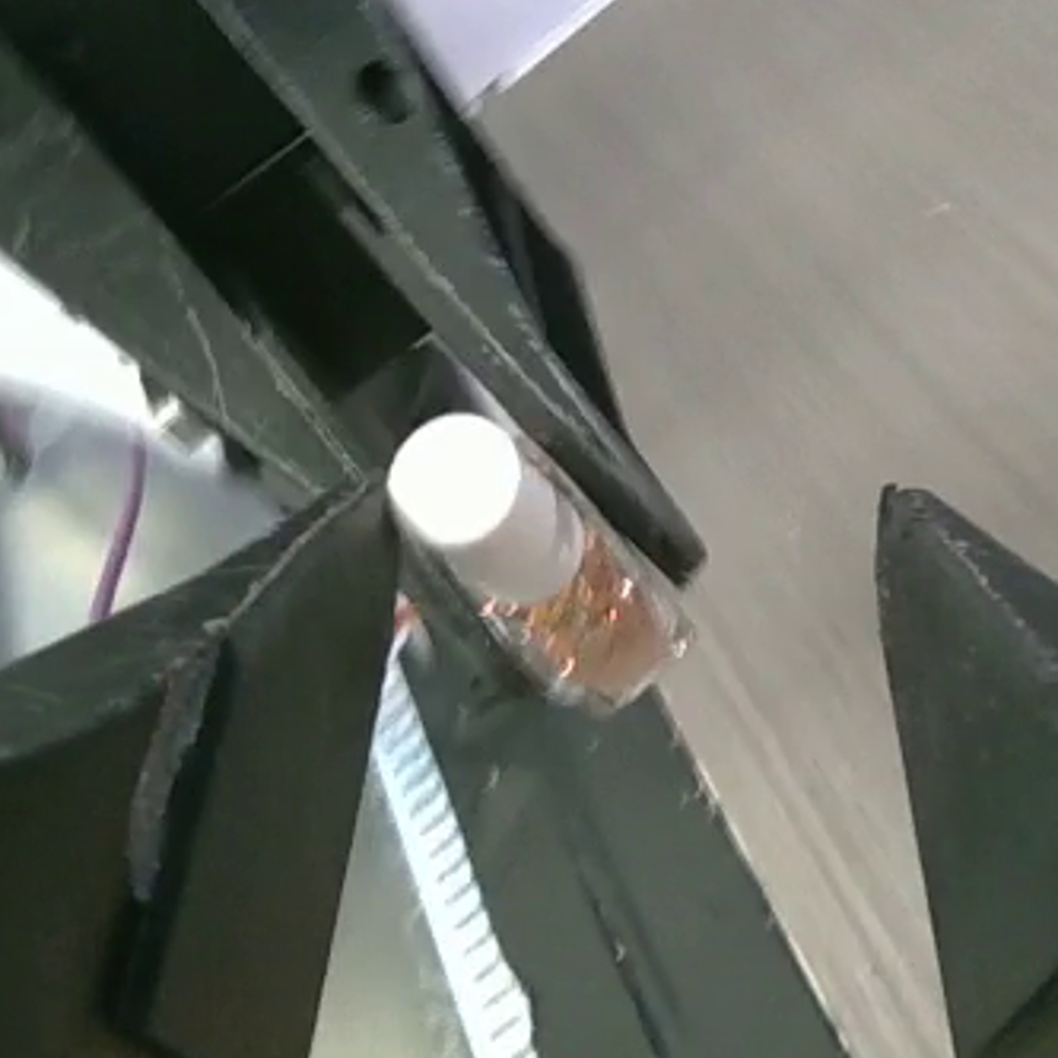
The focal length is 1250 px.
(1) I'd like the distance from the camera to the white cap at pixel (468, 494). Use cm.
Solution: 14.3 centimetres
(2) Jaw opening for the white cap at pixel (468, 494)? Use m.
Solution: 0.015 metres
